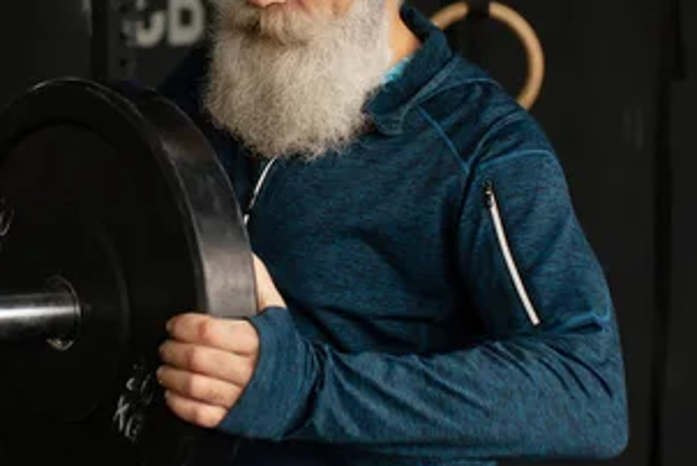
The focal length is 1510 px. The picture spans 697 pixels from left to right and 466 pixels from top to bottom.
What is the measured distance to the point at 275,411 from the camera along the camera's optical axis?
121 cm

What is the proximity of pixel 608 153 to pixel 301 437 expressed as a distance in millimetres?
2882

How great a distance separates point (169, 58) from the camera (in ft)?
17.9

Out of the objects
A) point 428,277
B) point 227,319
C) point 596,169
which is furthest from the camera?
point 596,169

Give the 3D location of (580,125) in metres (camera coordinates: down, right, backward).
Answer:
(-0.28, 0.61, -4.06)

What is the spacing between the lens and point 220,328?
1183mm

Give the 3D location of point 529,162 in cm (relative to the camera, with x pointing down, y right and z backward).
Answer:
(-6, 16, -140)

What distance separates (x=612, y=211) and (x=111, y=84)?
2810 mm

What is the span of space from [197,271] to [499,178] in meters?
0.32

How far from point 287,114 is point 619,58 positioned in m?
2.64

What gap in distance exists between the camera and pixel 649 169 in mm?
3938

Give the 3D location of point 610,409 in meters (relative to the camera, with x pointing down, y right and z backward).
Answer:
(0.15, 0.23, -1.35)

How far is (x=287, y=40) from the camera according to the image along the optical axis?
1478 mm

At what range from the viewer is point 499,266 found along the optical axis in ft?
4.46

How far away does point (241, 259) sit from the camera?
122 cm

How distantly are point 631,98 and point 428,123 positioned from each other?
2.60 meters

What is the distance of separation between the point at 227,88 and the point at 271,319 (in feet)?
1.29

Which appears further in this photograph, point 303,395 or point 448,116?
point 448,116

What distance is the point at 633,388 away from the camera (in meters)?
4.04

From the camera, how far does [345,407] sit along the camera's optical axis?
4.11 feet

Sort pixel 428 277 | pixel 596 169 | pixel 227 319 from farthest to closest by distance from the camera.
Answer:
1. pixel 596 169
2. pixel 428 277
3. pixel 227 319

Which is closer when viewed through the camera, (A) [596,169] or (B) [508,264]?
(B) [508,264]

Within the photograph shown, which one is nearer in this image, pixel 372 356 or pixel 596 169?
pixel 372 356
